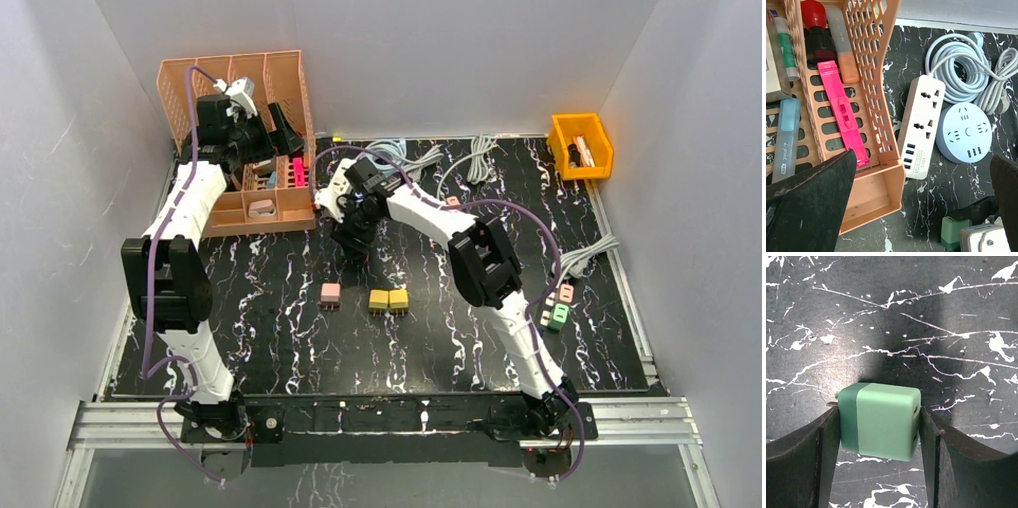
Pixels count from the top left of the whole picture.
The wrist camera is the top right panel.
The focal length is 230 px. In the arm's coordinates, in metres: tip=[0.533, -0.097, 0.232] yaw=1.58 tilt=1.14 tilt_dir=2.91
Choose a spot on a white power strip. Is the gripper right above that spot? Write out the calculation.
White power strip: pixel (921, 126)
Where the gripper would land: (855, 166)
Offset right in the picture ≈ 0.088 m
Offset up in the picture ≈ 0.061 m
Picture right, in the arm's axes = (cos(yaw), sin(yaw)) = (cos(1.58), sin(1.58)) = (-0.009, 1.000)
Picture up, in the arm's axes = (-sin(yaw), cos(yaw)) = (-1.000, -0.009)
Move = offset right * picture right + offset up * picture up = 0.088 * (-0.009, 1.000) + 0.061 * (-1.000, -0.009) = (-0.062, 0.087) m
New position = tip + move = (0.533, -0.097) + (-0.062, 0.087) = (0.471, -0.010) m
Distance to move = sqrt((-0.062)^2 + 0.087^2) = 0.107 m
Lined up (within 0.02 m)? 0.107 >= 0.02, so no
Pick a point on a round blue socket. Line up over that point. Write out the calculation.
Round blue socket: pixel (965, 132)
Where the gripper would land: (855, 166)
Offset right in the picture ≈ 0.177 m
Offset up in the picture ≈ 0.060 m
Picture right, in the arm's axes = (cos(yaw), sin(yaw)) = (cos(1.58), sin(1.58)) = (-0.009, 1.000)
Picture up, in the arm's axes = (-sin(yaw), cos(yaw)) = (-1.000, -0.009)
Move = offset right * picture right + offset up * picture up = 0.177 * (-0.009, 1.000) + 0.060 * (-1.000, -0.009) = (-0.062, 0.176) m
New position = tip + move = (0.533, -0.097) + (-0.062, 0.176) = (0.471, 0.079) m
Distance to move = sqrt((-0.062)^2 + 0.176^2) = 0.187 m
Lined up to begin with (within 0.02 m)? 0.187 >= 0.02, so no
